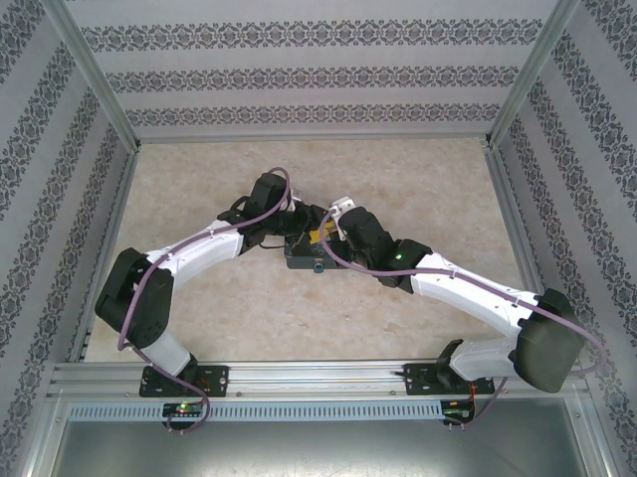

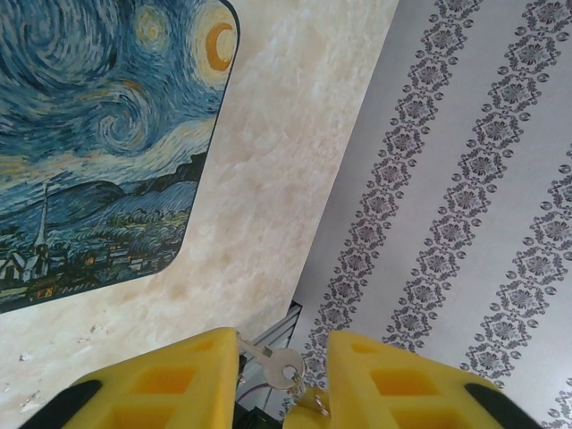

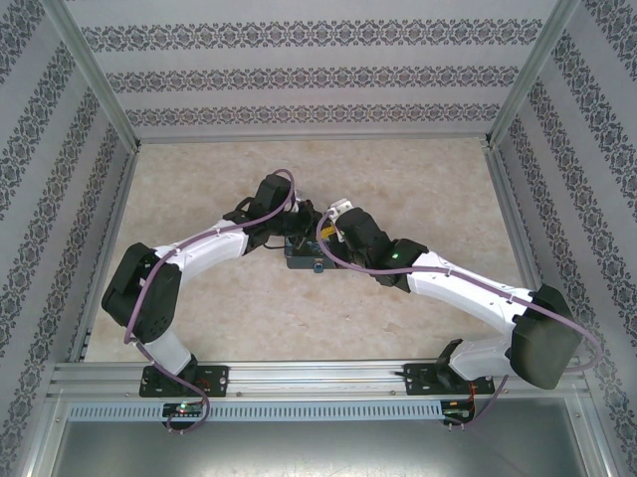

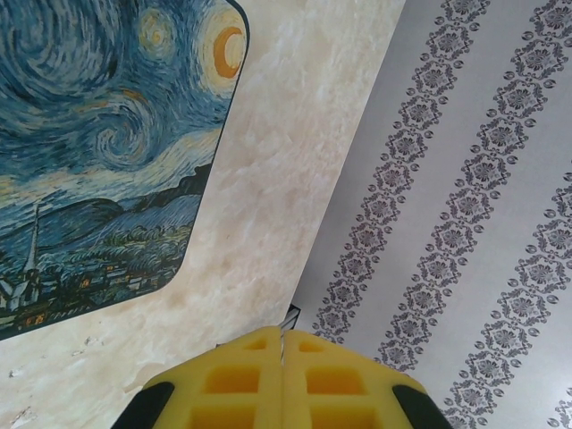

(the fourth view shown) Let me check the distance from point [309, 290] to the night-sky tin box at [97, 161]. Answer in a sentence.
The straight-line distance between point [309, 290] and the night-sky tin box at [97, 161] is 0.636m.
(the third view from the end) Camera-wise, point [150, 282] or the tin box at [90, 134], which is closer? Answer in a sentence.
Of the two, point [150, 282] and the tin box at [90, 134], the one nearest the camera is the tin box at [90, 134].
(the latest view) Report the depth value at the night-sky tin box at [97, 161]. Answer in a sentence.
The depth at the night-sky tin box at [97, 161] is 0.111m.
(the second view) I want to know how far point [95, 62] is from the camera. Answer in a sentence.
Along the camera's viewing axis, point [95, 62] is 0.109m out.
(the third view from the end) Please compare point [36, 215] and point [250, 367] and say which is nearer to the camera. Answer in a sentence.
Comparing how far point [36, 215] and point [250, 367] are from the camera, the nearer is point [36, 215].
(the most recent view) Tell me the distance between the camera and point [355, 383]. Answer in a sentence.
Seen from the camera, point [355, 383] lies at a depth of 0.070m.
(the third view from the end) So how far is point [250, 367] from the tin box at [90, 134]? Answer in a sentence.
The Euclidean distance from point [250, 367] to the tin box at [90, 134] measures 0.556m.
